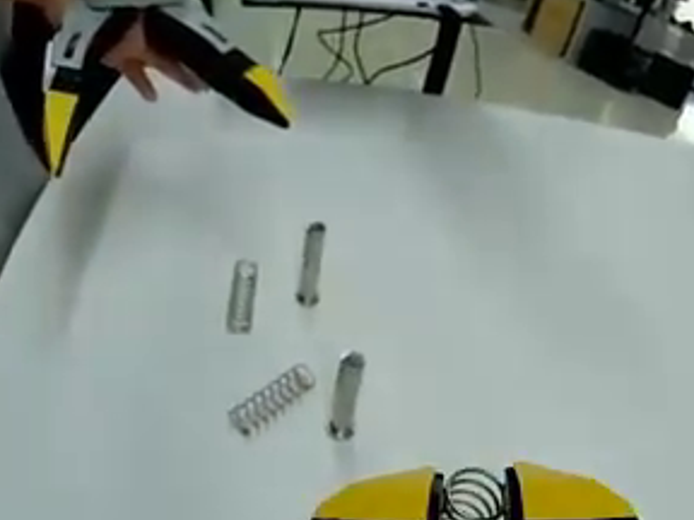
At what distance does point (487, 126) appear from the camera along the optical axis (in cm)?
64.8

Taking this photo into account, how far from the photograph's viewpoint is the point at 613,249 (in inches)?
17.85

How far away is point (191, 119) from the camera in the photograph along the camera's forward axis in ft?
1.702

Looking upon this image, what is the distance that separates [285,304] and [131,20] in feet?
0.753

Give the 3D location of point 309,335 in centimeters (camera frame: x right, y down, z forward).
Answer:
(-2.4, 4.6, 31.3)

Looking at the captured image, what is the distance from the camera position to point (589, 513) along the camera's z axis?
77mm

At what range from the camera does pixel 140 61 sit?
0.359 m

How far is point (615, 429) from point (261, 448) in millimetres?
216

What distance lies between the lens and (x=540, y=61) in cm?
432.8

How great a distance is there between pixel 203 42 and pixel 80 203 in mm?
165

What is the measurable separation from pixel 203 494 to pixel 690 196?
71.8 cm

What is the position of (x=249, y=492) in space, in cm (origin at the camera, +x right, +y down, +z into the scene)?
(-5.1, 11.1, 22.6)

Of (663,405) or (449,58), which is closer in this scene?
(663,405)

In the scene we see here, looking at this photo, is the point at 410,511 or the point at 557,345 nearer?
the point at 410,511

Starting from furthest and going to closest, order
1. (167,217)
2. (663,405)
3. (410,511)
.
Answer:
(167,217) > (663,405) > (410,511)

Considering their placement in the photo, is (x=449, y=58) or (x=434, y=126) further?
(x=449, y=58)

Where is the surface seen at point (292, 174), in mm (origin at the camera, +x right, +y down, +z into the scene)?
(-51, -77, 461)

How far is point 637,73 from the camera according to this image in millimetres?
4226

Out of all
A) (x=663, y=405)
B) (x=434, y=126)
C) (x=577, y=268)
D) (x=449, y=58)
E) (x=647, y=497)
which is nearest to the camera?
(x=647, y=497)

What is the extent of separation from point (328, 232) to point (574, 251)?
227 mm

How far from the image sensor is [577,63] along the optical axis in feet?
14.461

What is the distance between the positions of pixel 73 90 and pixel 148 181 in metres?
0.165

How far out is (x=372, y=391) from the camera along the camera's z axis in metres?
0.287
